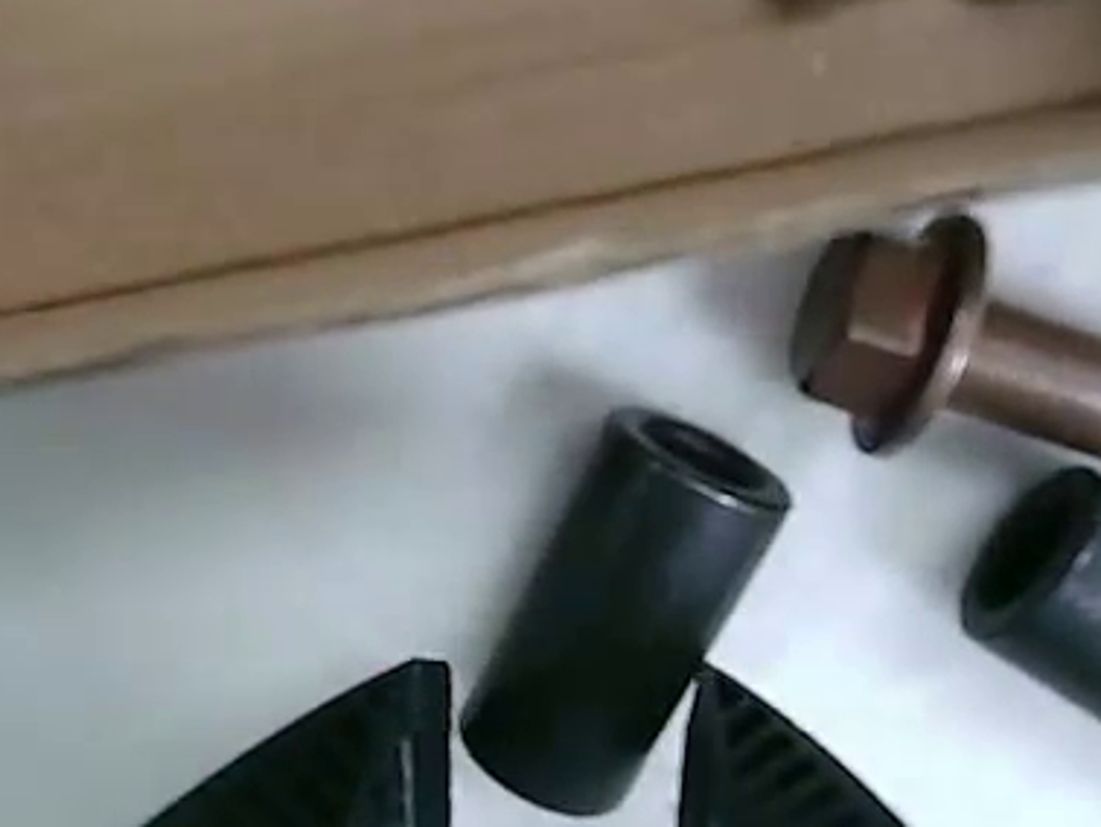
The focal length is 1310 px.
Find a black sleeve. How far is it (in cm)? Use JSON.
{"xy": [621, 607], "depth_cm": 11.7}
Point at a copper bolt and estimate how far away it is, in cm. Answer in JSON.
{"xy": [1090, 394], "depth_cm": 10.8}
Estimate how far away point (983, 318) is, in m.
0.108
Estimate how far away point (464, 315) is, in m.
0.124
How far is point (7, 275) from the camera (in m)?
0.126
